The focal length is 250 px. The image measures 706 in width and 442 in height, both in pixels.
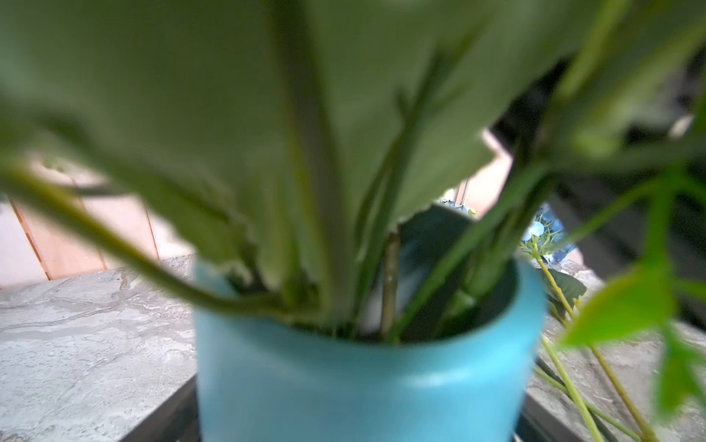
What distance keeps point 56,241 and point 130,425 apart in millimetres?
324

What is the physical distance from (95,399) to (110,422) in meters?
0.03

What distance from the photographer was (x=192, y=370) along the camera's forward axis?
25.1 cm

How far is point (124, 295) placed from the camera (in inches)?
13.09

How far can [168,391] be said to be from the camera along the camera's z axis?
9.15 inches

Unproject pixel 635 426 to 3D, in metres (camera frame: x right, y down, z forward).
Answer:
(0.277, 0.175, 0.234)

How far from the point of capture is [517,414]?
0.06m

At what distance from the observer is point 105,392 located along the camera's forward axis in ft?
0.74

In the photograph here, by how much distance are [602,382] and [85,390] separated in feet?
1.72

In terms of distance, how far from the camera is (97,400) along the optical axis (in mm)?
221

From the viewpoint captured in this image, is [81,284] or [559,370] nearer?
[559,370]

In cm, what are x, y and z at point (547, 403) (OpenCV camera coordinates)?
(20.1, 16.4, 24.6)

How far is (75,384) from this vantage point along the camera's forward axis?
0.23 metres

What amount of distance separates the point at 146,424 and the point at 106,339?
0.31 meters

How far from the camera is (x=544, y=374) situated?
0.875ft

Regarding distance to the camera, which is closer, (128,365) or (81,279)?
(128,365)

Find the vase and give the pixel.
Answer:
(363,382)

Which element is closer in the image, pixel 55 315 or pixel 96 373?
pixel 96 373
